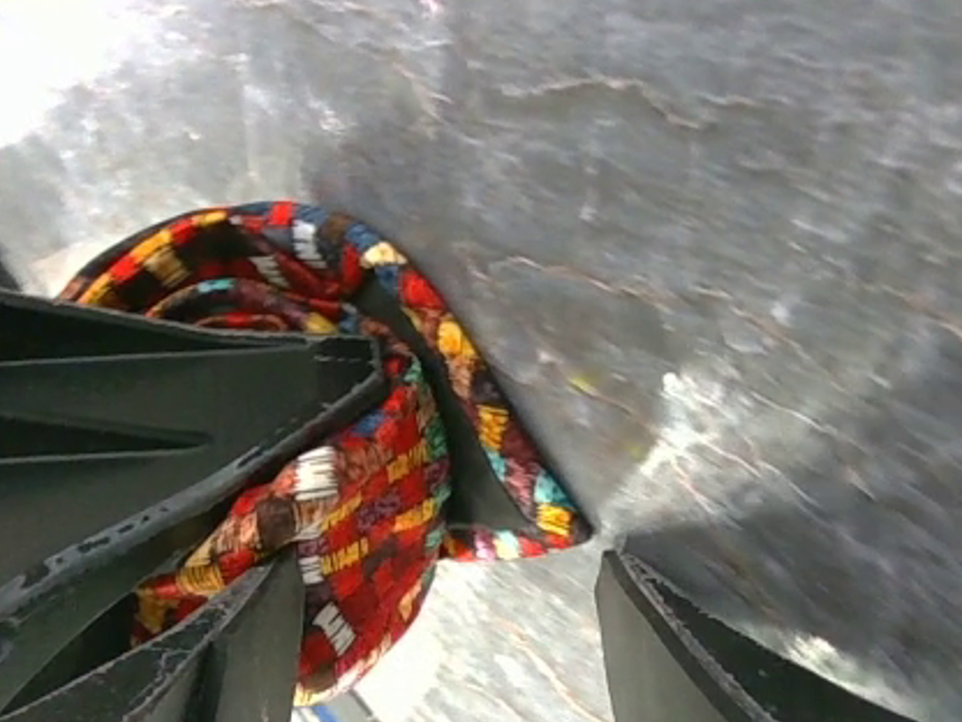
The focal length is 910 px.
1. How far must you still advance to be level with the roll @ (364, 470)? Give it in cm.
1.2 cm.
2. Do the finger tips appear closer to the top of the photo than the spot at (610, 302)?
No.
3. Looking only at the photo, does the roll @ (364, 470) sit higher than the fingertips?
Yes.
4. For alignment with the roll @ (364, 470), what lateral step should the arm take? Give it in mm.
14 mm left.
